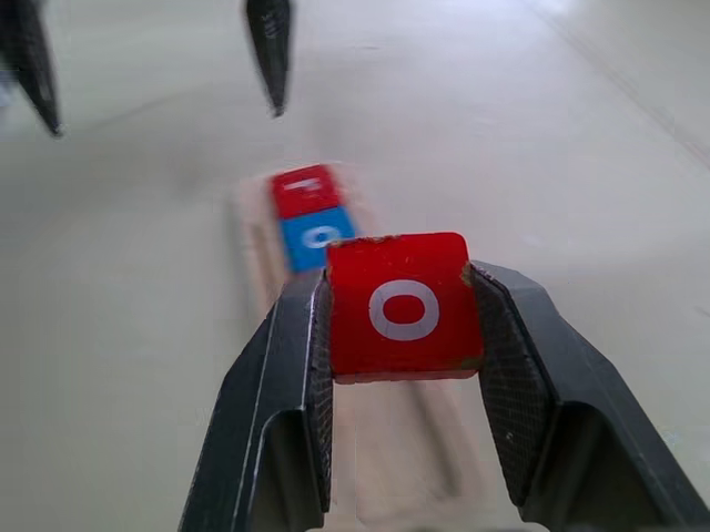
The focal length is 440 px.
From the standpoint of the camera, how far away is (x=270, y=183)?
21.7cm

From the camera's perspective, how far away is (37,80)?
147 millimetres

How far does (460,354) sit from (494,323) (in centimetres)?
1.3

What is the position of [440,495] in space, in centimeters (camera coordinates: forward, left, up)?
(13.7, -2.9, -7.3)

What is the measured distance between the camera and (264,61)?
0.560 feet

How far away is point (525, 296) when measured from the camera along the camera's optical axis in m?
0.08

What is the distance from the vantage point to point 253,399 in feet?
0.20

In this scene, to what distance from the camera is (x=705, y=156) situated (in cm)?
22.1

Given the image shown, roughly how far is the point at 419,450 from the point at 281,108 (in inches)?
5.47

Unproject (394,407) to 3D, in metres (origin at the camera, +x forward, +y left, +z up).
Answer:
(0.156, -0.016, -0.051)

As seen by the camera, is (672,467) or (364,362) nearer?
(672,467)

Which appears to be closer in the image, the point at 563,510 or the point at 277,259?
the point at 563,510

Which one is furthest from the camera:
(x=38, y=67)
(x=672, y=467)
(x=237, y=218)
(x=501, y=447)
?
(x=237, y=218)

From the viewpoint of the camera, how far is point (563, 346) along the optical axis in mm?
64

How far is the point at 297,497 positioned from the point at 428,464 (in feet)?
0.30

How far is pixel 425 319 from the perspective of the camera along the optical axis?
9.4 cm

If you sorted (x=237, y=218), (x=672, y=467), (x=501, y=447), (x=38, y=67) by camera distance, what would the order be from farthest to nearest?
1. (x=237, y=218)
2. (x=38, y=67)
3. (x=501, y=447)
4. (x=672, y=467)

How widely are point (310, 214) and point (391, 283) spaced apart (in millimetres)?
114

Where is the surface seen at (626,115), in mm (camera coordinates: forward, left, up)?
(247, -158, 86)

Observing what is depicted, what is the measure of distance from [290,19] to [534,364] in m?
0.17

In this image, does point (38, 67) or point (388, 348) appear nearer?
point (388, 348)

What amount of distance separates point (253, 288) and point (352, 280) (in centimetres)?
10.0

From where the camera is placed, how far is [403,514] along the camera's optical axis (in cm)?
13.4
